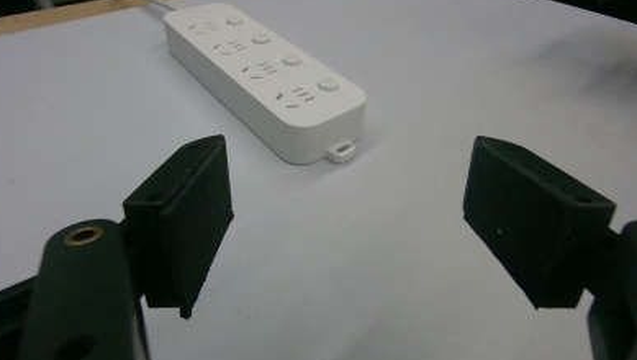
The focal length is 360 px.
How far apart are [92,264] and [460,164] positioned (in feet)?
0.75

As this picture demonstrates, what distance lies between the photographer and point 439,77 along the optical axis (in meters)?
0.33

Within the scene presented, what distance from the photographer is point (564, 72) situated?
350 millimetres

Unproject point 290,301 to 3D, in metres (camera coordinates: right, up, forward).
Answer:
(-0.013, -0.058, 0.169)

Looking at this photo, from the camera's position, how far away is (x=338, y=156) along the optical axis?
0.23m

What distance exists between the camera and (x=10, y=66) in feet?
0.97

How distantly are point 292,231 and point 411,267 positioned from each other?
66mm

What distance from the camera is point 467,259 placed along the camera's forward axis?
0.19m

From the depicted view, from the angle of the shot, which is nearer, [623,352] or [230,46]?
[623,352]

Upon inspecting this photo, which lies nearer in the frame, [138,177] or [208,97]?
[138,177]

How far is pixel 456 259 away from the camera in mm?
190

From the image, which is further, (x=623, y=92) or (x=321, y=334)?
(x=623, y=92)

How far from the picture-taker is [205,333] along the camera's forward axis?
0.516 ft

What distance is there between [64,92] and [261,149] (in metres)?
0.17

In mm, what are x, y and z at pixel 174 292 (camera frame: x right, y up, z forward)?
(-31, -25, 78)

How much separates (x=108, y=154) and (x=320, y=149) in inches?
5.40

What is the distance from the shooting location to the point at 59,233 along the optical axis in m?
0.07

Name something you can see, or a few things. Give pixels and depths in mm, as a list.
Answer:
- power strip (266, 77): 248 mm
